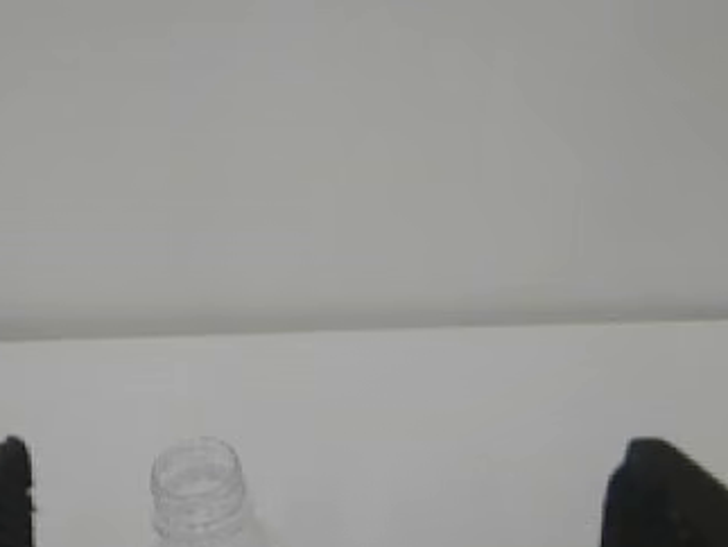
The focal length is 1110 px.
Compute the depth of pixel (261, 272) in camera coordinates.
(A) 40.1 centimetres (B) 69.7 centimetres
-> B
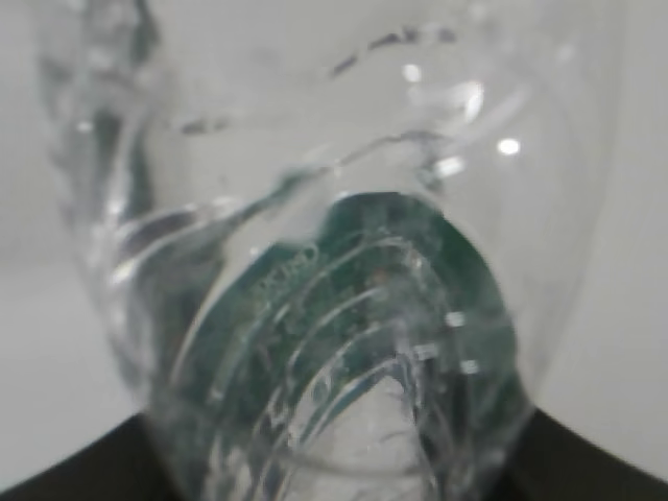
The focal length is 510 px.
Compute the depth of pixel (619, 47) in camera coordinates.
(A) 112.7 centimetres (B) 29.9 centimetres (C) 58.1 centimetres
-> B
